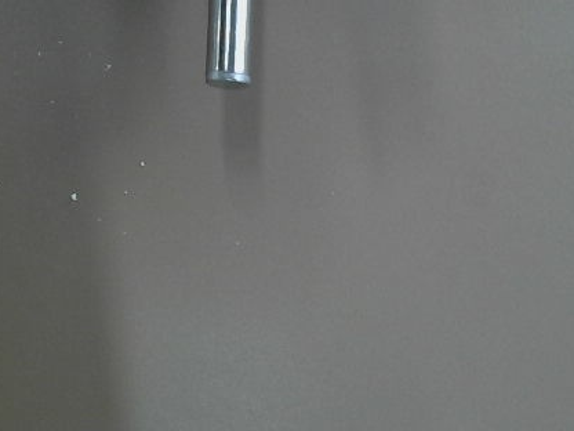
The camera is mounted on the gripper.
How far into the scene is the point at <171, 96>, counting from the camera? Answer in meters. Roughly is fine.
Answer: Roughly 0.31 m from the viewpoint.
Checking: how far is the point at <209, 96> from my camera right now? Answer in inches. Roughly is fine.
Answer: It's about 12 in away.
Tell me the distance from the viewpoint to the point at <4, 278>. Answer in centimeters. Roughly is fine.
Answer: Close to 31 cm.
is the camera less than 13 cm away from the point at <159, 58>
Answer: No.
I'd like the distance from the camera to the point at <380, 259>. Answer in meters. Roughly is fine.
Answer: 0.33 m from the camera.
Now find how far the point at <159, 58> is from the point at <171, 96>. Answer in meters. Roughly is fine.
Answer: Looks like 0.02 m.
